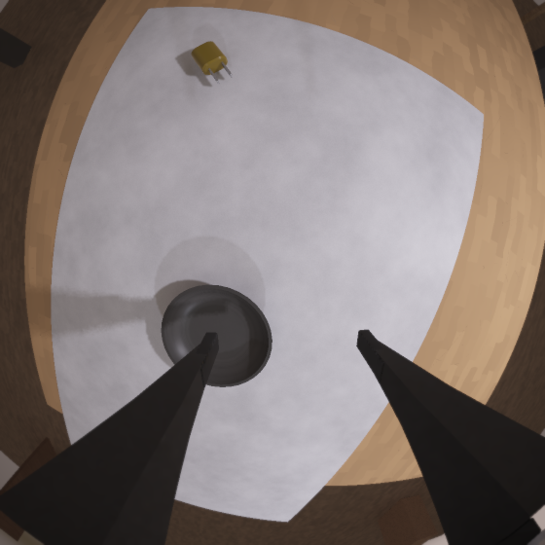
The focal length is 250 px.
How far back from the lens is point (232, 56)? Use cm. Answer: 17.3 centimeters.
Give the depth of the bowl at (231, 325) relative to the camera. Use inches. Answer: 8.5 inches.
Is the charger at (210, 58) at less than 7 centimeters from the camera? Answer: No.
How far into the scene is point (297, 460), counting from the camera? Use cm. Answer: 25.6 centimeters.
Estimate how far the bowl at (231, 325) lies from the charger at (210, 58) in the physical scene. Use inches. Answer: 9.3 inches.
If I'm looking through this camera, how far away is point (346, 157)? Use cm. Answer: 19.2 centimeters.
